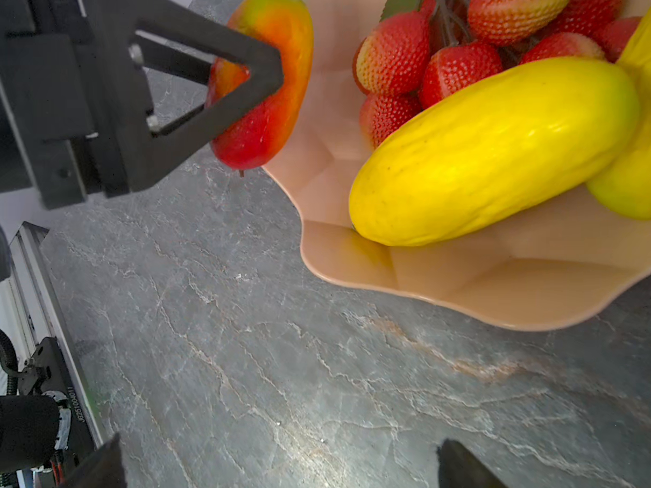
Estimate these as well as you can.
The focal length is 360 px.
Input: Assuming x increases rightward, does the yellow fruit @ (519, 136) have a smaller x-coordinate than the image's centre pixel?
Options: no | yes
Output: no
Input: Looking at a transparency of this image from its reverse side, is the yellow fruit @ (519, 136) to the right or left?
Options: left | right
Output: left
